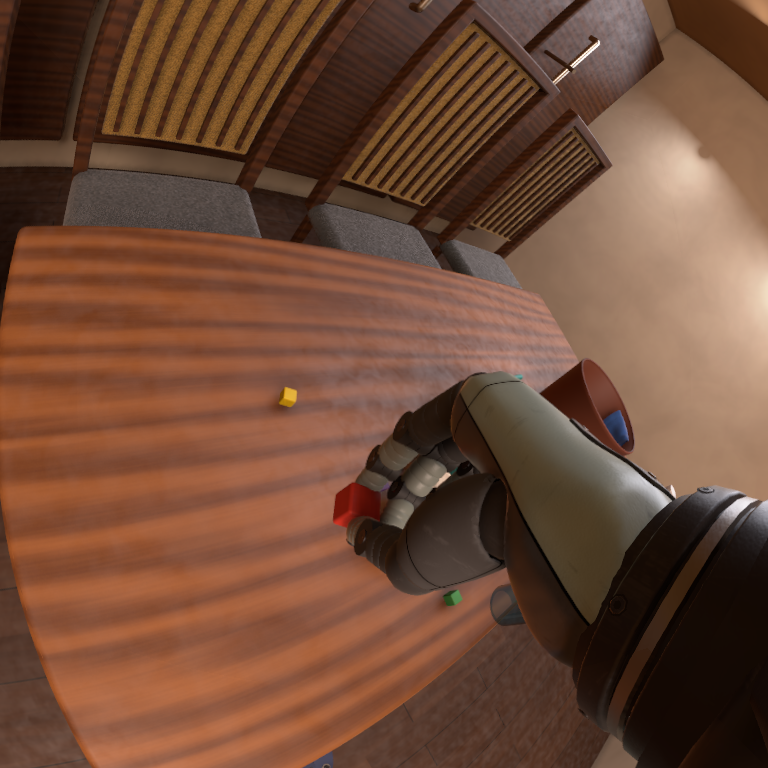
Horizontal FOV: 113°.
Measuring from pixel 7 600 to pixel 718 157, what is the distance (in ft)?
12.110

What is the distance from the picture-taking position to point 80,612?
23.7cm

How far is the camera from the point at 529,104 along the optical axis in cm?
112.1

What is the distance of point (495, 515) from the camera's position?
0.090 metres

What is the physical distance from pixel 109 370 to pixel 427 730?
146.7 cm

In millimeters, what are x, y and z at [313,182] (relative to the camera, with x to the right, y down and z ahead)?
(-414, -1182, 2060)

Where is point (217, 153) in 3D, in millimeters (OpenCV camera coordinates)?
(-742, -1027, 1423)

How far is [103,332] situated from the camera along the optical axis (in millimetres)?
382

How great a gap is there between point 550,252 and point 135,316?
2.667 m

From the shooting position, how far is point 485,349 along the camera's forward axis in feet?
2.935

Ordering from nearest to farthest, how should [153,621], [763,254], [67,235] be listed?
[153,621], [67,235], [763,254]

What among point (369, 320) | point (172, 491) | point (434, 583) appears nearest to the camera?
point (434, 583)

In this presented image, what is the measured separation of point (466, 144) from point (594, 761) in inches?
124.93

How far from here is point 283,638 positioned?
34.3cm

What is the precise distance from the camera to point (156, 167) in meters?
1.492

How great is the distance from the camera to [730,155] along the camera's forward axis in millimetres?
1415

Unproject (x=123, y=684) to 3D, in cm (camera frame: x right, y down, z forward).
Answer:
(-23.8, 27.5, 22.5)

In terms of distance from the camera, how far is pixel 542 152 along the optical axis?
1.361m

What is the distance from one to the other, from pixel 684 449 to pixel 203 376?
101.41 inches

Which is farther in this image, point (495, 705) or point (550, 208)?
point (550, 208)

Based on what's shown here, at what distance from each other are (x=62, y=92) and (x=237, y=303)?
1367 millimetres

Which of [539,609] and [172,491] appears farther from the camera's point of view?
[172,491]

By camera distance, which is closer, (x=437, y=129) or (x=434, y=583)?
(x=434, y=583)
